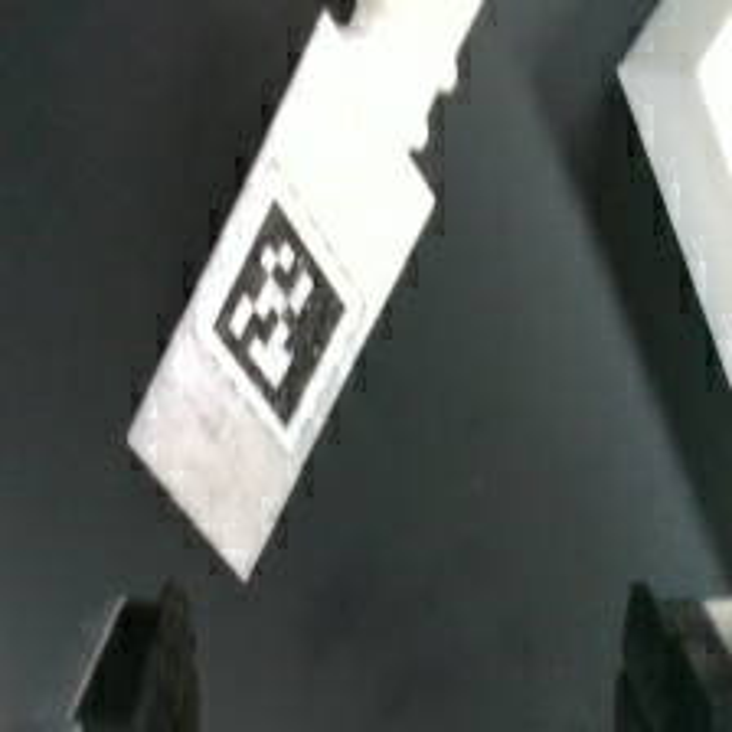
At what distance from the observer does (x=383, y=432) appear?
5.76 inches

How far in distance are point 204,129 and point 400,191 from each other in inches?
2.06

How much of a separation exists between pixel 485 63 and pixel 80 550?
0.425ft

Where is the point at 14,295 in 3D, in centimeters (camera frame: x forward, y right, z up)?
(12.6, -8.7, 0.9)

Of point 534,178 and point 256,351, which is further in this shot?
point 534,178

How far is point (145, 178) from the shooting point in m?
0.126

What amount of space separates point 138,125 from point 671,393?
0.155 m

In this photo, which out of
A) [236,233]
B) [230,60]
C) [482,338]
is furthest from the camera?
[482,338]

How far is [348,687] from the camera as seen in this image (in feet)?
0.520

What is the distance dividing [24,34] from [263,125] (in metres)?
0.054

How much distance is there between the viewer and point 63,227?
12.5 centimetres

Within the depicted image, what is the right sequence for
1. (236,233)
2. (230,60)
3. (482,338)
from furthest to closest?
(482,338), (230,60), (236,233)

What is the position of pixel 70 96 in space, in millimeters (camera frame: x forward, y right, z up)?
(121, -70, 35)

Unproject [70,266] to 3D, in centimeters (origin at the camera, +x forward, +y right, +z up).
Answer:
(12.7, -7.4, 1.3)

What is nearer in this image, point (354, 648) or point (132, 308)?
point (132, 308)

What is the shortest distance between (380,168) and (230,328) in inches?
1.41

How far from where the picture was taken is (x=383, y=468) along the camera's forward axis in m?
0.148

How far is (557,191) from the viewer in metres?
0.142

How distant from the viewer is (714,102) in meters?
0.113

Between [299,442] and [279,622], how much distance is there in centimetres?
5.3

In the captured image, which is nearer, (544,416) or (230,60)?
(230,60)

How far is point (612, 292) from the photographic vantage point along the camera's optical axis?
0.490 ft

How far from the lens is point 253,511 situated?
0.368 ft
